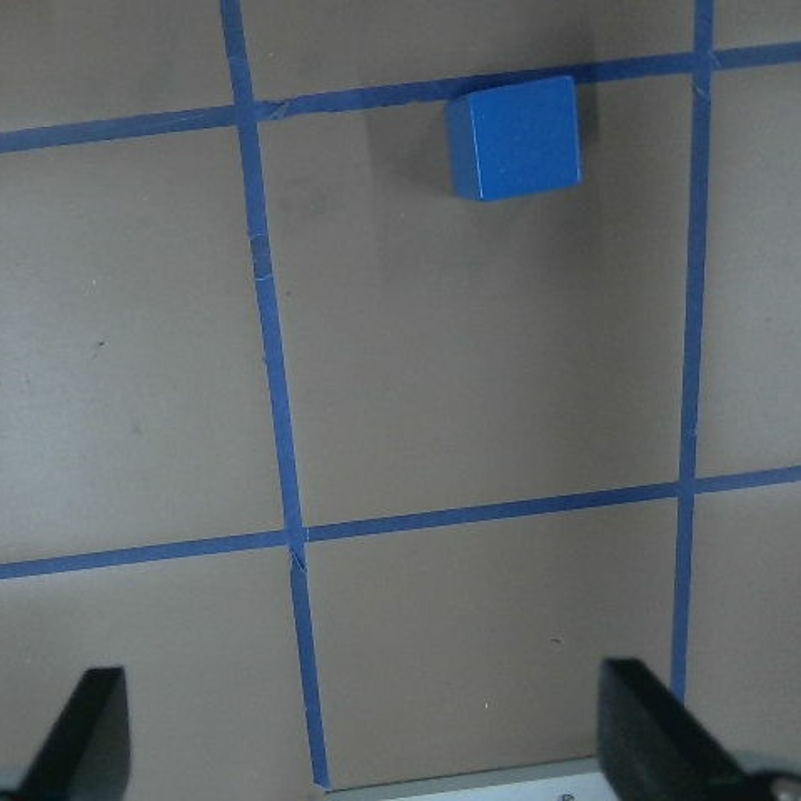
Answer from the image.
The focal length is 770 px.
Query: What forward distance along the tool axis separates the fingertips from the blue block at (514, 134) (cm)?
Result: about 21 centimeters
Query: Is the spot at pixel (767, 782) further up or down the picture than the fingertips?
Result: down
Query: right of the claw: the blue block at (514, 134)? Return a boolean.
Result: true
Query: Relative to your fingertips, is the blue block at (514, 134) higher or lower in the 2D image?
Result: higher
